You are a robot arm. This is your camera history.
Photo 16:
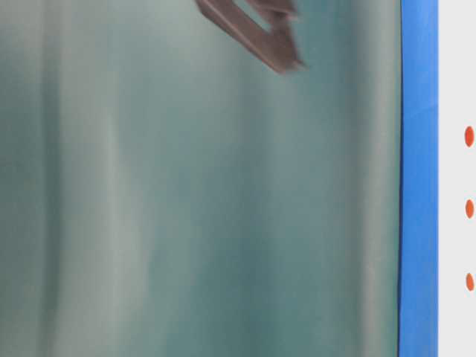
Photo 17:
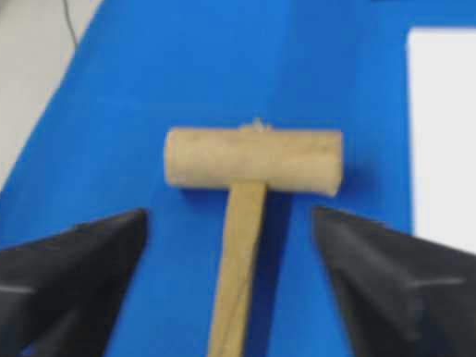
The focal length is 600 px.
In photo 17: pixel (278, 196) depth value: 41cm
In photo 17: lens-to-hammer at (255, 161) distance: 38cm
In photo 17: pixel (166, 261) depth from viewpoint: 39cm
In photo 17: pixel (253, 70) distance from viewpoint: 50cm
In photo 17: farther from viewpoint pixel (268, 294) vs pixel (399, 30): pixel (399, 30)
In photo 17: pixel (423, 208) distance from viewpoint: 39cm
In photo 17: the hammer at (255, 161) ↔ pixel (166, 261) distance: 9cm
